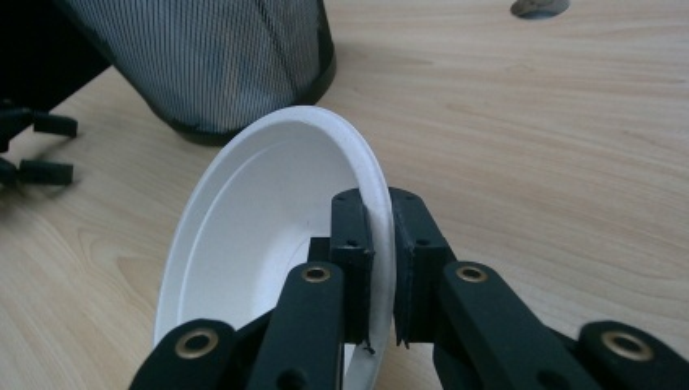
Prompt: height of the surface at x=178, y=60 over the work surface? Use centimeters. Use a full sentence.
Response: The surface at x=178, y=60 is 9.0 cm above the work surface.

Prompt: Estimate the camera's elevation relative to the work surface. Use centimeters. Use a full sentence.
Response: The camera is 19.4 cm above the work surface.

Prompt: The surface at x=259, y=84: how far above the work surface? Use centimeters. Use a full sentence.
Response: Relative to the work surface, the height of the surface at x=259, y=84 is 4.8 cm.

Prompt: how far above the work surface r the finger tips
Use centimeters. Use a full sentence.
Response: The fingertips are 10.3 cm off the work surface.

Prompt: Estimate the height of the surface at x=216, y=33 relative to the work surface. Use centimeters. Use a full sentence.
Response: Relative to the work surface, the height of the surface at x=216, y=33 is 9.9 cm.

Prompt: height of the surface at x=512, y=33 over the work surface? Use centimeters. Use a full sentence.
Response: Relative to the work surface, the height of the surface at x=512, y=33 is 0.0 cm.

